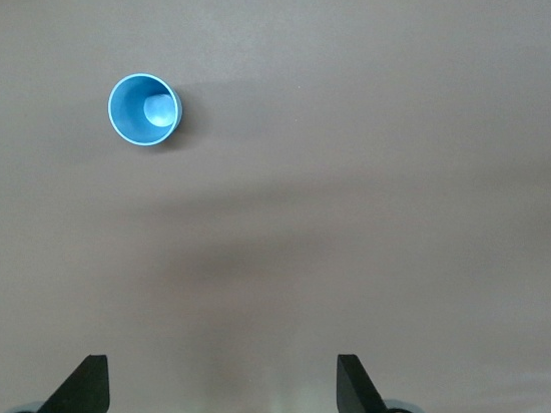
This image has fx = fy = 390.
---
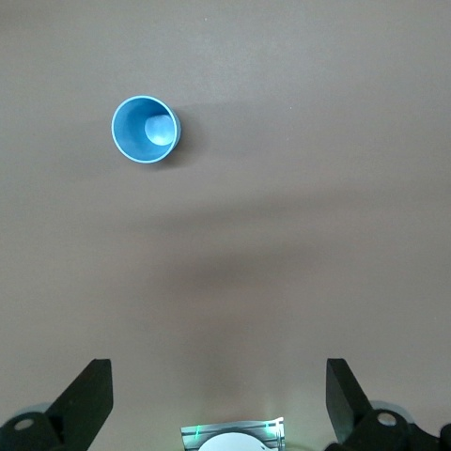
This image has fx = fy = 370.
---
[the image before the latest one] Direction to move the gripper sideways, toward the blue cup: left.
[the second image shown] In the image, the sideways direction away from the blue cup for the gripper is right.
